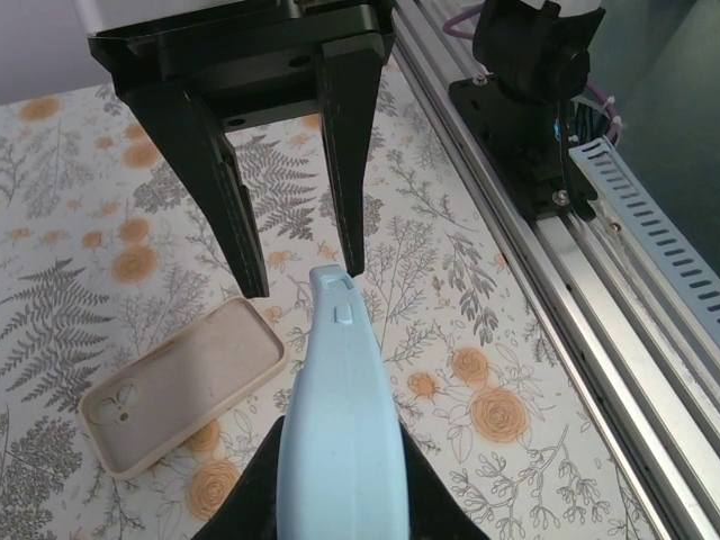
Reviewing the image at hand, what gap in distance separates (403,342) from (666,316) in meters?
0.20

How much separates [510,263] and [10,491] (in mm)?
417

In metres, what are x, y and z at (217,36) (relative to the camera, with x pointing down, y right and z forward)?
(-0.072, -0.044, 0.148)

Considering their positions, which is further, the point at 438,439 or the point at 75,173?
the point at 75,173

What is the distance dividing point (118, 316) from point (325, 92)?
325 mm

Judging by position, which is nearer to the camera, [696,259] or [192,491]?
[192,491]

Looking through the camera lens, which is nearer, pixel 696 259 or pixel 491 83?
pixel 696 259

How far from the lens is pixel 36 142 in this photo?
52.5 centimetres

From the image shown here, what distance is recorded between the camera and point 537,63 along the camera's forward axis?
376 millimetres

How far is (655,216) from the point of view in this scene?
0.44 meters

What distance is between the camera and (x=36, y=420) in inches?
13.78

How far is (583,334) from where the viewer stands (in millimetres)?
382

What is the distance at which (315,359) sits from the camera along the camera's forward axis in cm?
8.2

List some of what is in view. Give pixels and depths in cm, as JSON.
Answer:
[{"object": "empty beige phone case", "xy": [182, 383], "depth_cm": 36.4}, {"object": "metal rail", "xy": [570, 259], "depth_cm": 42.2}]

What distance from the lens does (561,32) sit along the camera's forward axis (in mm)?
362

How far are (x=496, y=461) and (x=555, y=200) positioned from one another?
235 mm

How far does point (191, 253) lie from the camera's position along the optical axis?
0.43 meters

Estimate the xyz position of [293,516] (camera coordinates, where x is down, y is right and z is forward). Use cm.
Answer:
(3.2, -0.9, 6.3)
